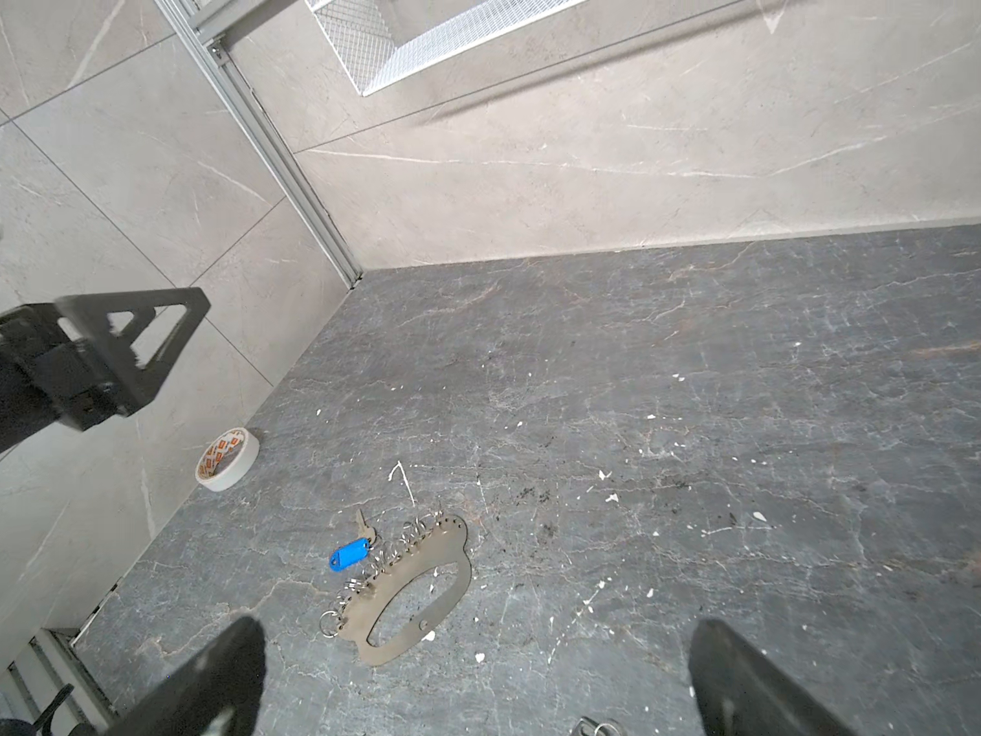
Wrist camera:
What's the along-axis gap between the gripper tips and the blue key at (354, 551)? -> 282 mm
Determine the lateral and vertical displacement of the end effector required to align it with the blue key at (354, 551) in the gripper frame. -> left: 129 mm, then down: 267 mm
